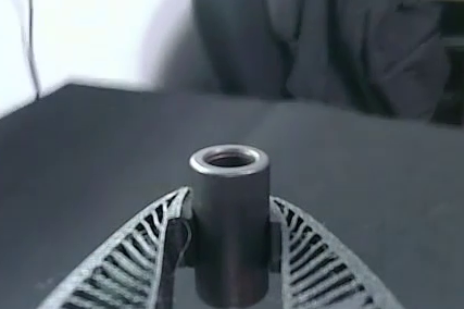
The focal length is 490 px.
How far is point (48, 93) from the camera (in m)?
0.621
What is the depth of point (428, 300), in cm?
26.9
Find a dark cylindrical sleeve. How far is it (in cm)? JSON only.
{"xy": [228, 233], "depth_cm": 12.0}
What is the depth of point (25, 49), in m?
0.588
